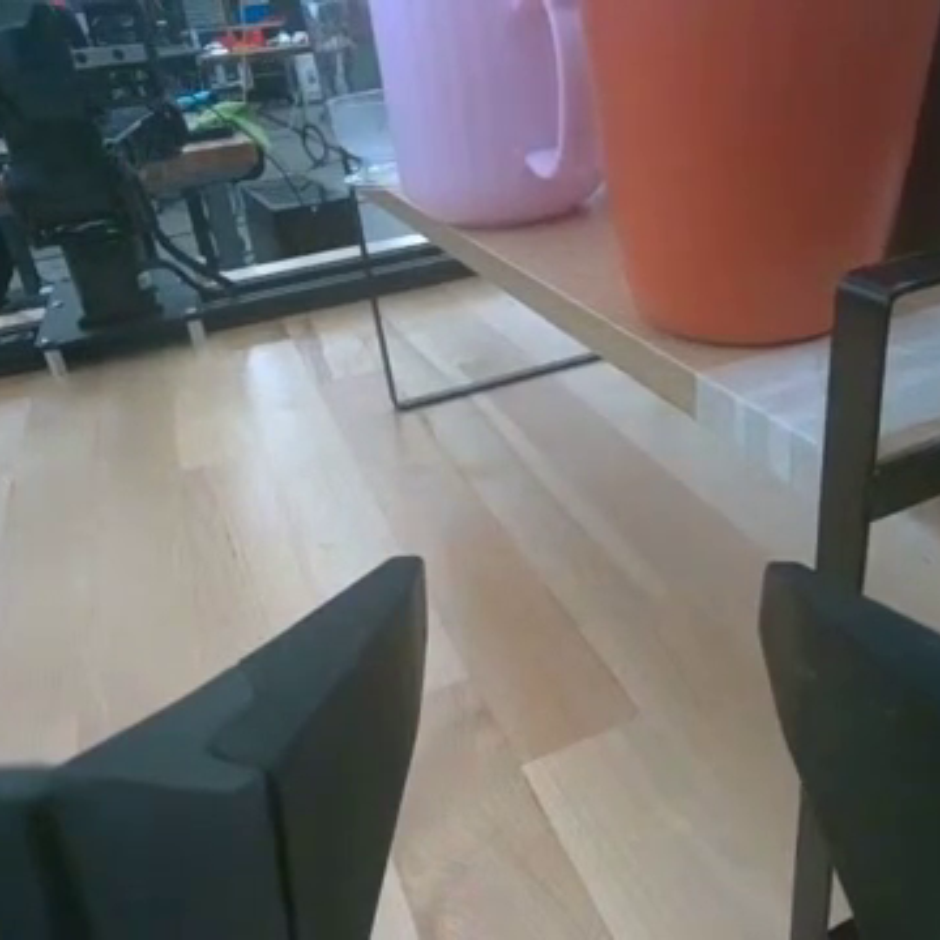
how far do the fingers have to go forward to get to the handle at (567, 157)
Estimated 0.193 metres.

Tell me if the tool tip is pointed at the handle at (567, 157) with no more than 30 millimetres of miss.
Nope.

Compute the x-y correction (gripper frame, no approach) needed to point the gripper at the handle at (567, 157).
The gripper should go 0.003 metres to the right and 0.054 metres up.

